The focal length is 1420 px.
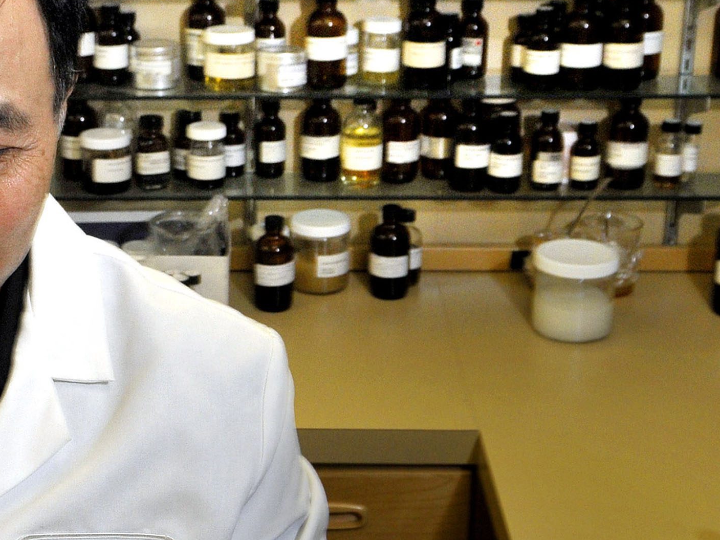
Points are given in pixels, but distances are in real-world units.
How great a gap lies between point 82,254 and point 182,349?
0.45 feet

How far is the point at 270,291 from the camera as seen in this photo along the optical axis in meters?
2.57

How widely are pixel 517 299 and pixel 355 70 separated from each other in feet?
1.71

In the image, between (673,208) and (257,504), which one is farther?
(673,208)

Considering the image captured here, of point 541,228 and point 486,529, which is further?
point 541,228

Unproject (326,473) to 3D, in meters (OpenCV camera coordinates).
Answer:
(-0.05, 0.32, 2.22)

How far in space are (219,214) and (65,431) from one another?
1.28 m

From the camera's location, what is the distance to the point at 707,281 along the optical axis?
2.81 metres

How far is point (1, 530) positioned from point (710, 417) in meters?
1.33

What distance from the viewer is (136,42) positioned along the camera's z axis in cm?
258

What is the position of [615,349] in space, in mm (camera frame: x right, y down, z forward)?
(436, 137, 2493)

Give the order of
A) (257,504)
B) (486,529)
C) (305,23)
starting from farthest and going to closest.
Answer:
(305,23) → (486,529) → (257,504)

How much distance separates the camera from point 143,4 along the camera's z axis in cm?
262

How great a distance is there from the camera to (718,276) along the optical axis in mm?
2646

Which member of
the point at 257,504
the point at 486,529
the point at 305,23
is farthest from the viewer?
the point at 305,23

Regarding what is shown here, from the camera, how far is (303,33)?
2.66 m

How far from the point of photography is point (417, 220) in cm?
281

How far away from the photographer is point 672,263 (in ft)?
9.31

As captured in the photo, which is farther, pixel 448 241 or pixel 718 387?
pixel 448 241

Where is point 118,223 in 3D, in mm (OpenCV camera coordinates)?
(-422, -82, 2473)

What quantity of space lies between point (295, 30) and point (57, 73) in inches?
58.2

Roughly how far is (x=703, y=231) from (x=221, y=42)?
102 centimetres

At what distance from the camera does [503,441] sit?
2.15 m
